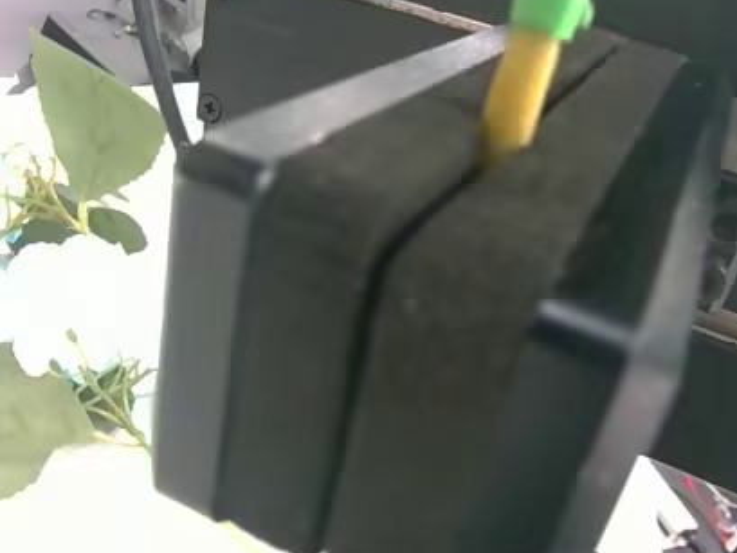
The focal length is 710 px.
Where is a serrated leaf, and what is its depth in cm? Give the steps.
Position in the image: (100, 132)
Edges: (71, 52), (129, 182)
Size in the image = sqrt((129 - 71)**2 + (182 - 52)**2) = 142 px
Real size ~ 7.4 cm
Distance = focal length * real size / size in the image = 710 * 7.4 / 142 = 37.0 cm
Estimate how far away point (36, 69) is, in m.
0.386
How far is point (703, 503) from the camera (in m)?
2.813
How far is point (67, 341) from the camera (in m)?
0.312
